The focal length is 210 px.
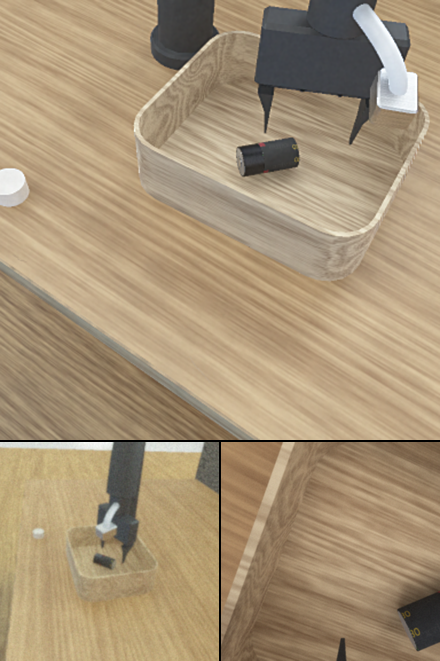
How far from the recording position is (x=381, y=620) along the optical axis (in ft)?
0.59

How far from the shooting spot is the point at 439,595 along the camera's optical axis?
0.16 m

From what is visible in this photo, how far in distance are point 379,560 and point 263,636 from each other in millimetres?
115

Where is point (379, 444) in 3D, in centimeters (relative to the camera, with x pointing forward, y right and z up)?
(15.0, 3.5, 7.6)

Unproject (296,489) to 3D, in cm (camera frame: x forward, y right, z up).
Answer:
(12.8, -2.0, 3.7)

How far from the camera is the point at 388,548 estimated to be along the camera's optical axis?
0.17 metres

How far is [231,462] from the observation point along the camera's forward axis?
16.2 cm

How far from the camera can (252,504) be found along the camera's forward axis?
167 mm

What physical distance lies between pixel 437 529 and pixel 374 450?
78mm

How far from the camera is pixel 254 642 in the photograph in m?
0.18

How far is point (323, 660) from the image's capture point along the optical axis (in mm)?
185

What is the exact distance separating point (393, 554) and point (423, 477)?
6.3cm

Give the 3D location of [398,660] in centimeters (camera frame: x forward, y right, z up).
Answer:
(18.4, 6.0, -9.5)

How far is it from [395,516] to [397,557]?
0.03m

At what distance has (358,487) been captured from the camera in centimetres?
16.1

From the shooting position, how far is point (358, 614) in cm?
17.8
